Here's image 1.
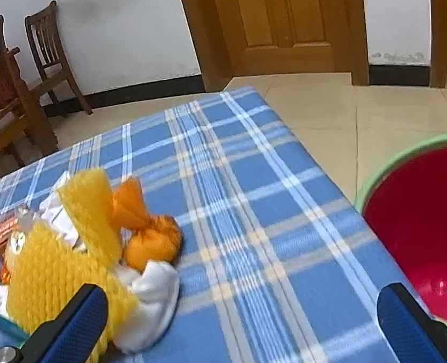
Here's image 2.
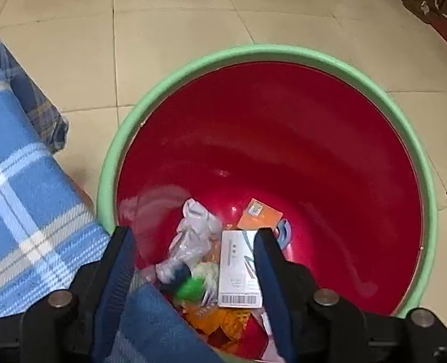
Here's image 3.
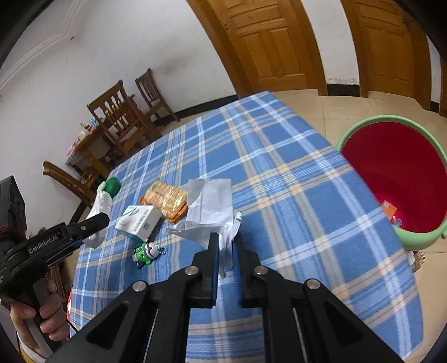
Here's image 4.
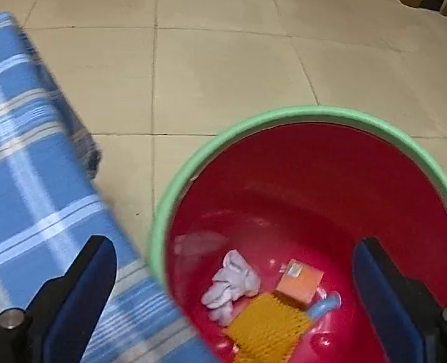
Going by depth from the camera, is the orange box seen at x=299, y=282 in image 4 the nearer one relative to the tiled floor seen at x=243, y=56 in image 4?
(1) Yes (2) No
1

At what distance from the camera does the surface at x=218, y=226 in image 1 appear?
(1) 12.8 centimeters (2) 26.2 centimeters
2

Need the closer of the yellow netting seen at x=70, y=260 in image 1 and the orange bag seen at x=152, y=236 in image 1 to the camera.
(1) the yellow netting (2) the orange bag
1

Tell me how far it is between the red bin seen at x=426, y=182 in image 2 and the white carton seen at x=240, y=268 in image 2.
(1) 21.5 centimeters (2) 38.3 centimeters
1

